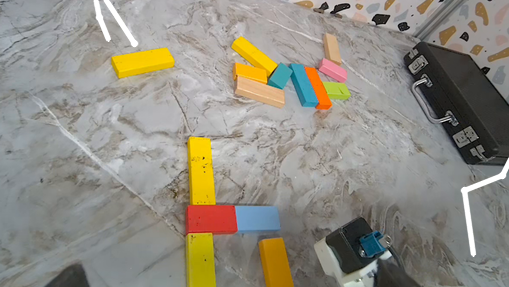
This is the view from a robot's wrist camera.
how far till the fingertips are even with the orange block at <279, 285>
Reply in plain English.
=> Approximately 14.8 centimetres.
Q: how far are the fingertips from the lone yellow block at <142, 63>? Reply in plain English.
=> About 38.4 centimetres.
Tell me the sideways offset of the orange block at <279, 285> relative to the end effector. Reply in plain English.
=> My estimate is 5.7 centimetres to the right.
